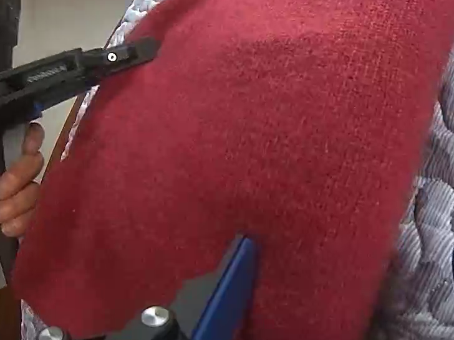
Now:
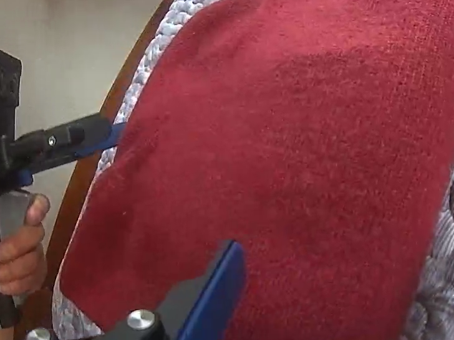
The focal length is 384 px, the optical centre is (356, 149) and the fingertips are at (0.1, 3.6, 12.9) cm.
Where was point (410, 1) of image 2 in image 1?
out of view
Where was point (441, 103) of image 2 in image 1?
[399, 100]
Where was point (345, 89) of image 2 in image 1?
[290, 84]
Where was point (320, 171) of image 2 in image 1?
[260, 176]
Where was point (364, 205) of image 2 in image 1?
[305, 219]
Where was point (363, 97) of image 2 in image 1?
[310, 93]
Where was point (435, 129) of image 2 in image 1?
[392, 131]
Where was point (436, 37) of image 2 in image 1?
[396, 24]
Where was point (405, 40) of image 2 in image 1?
[360, 27]
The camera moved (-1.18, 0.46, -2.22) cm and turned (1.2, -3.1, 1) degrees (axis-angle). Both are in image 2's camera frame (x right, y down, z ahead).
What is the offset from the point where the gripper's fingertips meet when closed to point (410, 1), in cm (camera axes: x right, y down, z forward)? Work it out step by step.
In image 1: out of view, so can't triangulate
Depth by eye ≈ 17.5 cm
Right of the camera ≈ 2.6 cm
Down from the camera ≈ -7.2 cm
From the fingertips = (right, down, depth) - fingertips = (2.6, -7.2, 17.5) - (0.1, 3.6, 12.9) = (2.5, -10.8, 4.6) cm
Is that point where the fingertips would close? no
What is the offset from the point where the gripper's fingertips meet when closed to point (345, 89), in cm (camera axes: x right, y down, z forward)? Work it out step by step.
In image 1: (290, 84)
Lens distortion: small
Corrected for the turn = (290, 84) rotated by (-1.2, 3.1, -1) degrees = (310, 94)
Shift in x = 310 - 345 = -35 px
Pixels from centre = 310 - 356 = -46 px
Depth = (focal length × move right - pixels from centre × move ahead) / shift = (384 × (-1.18) - (-46) × (-2.22)) / (-35) = (-453.12 - 102.12) / (-35) = -555.24 / (-35) = 15.9 cm
Right of the camera = (x - centre x) × depth / focal length = (345 - 356) × 15.9 / 384 = -0.5 cm
Down from the camera = (y - centre y) × depth / focal length = (89 - 149) × 15.9 / 384 = -2.5 cm
From the fingertips = (right, down, depth) - fingertips = (-0.5, -2.5, 15.9) - (0.1, 3.6, 12.9) = (-0.6, -6.1, 3.0) cm
Is that point where the fingertips would close? no
